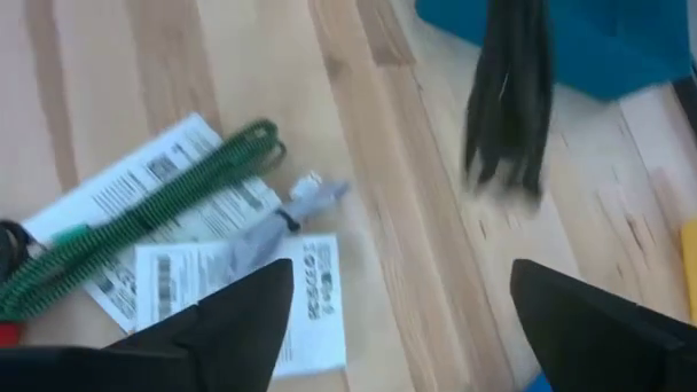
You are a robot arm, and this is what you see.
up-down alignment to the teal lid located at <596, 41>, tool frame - 78 millimetres up.
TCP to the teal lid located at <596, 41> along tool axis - 246 millimetres.
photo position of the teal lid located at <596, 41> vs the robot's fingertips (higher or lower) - Higher.
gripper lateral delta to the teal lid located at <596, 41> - 182 millimetres to the right.
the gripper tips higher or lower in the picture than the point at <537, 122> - Lower.
